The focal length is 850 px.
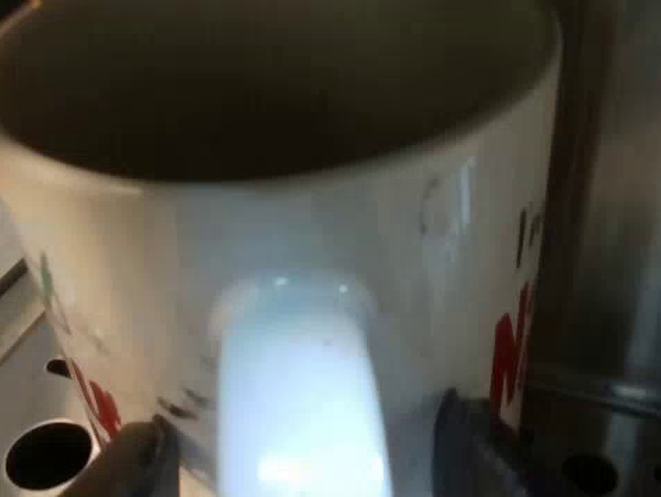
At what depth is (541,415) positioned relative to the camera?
0.19m

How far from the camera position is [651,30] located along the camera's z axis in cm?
14.7

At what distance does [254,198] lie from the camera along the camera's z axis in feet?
0.30

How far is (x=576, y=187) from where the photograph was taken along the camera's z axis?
6.62 inches

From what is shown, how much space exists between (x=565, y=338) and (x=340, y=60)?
80mm

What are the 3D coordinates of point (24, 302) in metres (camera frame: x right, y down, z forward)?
(-0.090, 0.016, 0.249)

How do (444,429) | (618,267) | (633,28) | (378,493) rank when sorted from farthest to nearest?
(618,267) → (633,28) → (444,429) → (378,493)

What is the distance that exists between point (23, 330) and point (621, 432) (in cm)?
15.8

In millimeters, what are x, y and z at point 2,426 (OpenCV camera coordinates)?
(-80, 43, 205)

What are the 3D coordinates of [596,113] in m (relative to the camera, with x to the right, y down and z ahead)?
(0.048, -0.024, 0.159)

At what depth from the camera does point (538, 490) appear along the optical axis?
0.10 m

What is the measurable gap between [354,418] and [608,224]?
9.2 cm

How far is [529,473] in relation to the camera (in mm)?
101

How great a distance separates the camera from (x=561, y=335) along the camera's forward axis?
0.625 ft

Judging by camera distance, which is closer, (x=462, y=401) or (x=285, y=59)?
(x=462, y=401)

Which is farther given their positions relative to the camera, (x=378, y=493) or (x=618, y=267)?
(x=618, y=267)

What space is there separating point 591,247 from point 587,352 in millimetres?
28

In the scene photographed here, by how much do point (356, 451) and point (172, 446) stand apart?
31 mm

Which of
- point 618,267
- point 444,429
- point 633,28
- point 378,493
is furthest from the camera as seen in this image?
point 618,267

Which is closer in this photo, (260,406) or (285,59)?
(260,406)

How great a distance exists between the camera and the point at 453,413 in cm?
11.9

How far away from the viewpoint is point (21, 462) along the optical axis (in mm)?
197

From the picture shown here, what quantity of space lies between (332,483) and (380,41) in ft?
0.29
